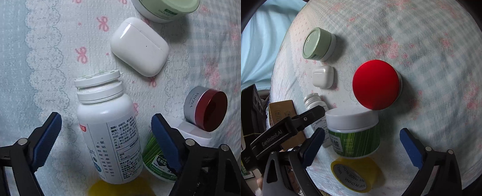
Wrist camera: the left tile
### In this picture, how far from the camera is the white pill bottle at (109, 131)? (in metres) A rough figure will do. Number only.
0.10

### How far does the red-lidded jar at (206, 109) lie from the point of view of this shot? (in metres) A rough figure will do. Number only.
0.13

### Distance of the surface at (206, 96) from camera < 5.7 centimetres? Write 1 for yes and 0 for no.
0

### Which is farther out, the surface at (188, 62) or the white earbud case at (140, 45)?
surface at (188, 62)

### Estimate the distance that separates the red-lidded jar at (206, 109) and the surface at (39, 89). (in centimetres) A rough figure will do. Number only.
18

